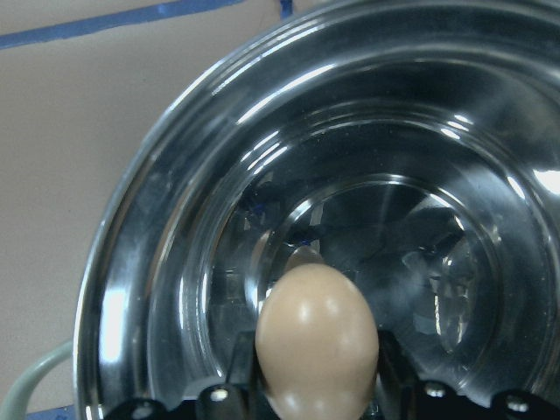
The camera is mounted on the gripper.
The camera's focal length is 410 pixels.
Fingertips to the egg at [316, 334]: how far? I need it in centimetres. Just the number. 3.0
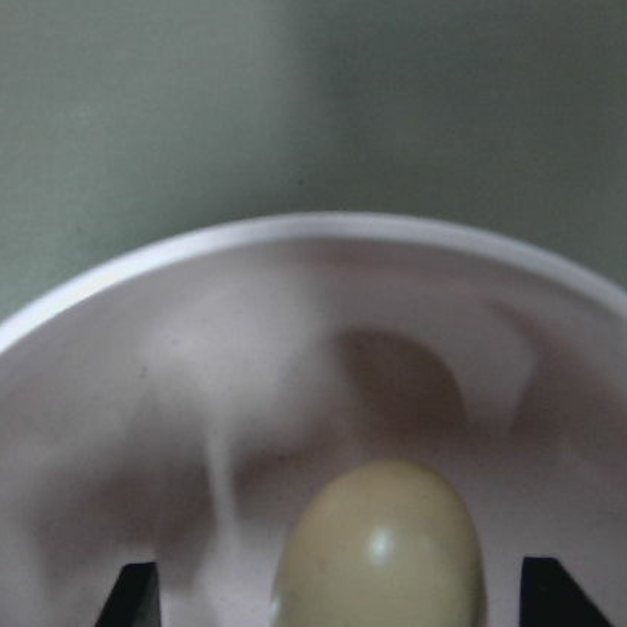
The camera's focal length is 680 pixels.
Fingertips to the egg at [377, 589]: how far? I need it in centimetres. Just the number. 3.2
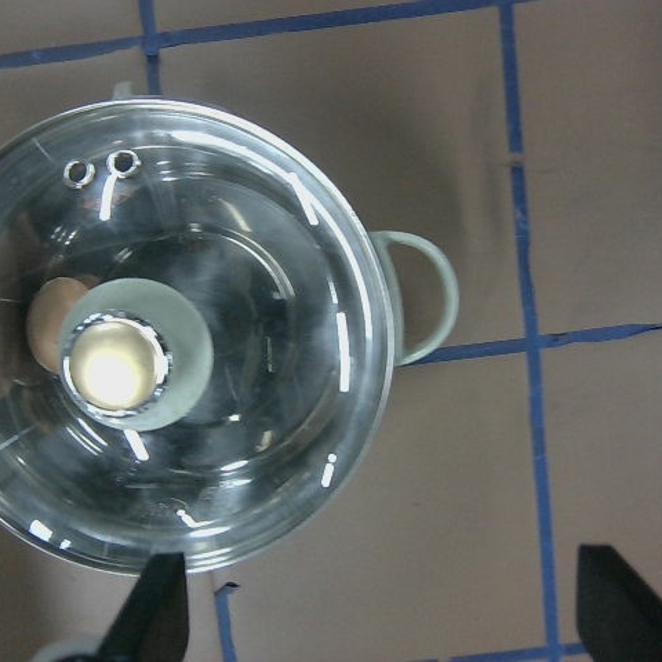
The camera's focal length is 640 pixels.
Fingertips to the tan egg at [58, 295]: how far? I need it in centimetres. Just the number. 29.0
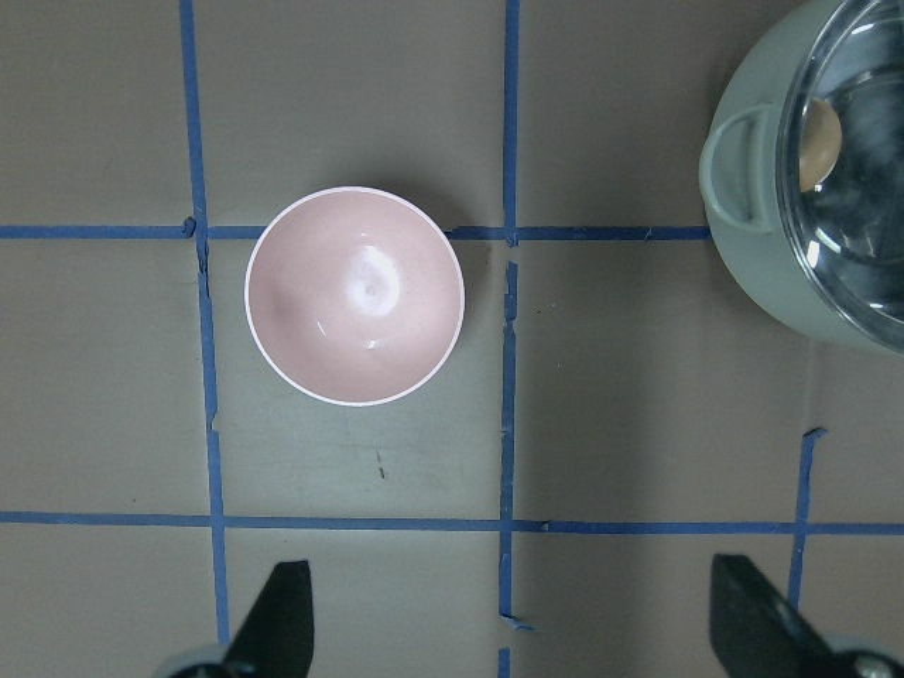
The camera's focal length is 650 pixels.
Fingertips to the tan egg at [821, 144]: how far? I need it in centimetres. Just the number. 37.8
